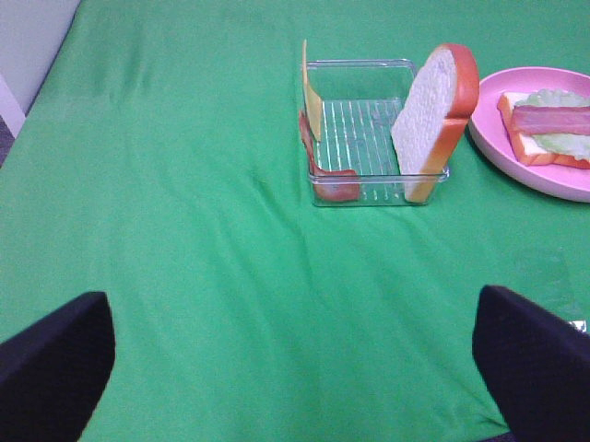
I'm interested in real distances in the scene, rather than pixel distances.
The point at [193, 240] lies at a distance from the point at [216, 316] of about 82 mm.
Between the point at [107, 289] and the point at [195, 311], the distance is 81 mm.
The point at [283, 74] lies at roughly 599 mm from the camera.
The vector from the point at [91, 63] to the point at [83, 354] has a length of 590 mm.
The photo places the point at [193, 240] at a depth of 428 mm.
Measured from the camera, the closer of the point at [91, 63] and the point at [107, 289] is the point at [107, 289].
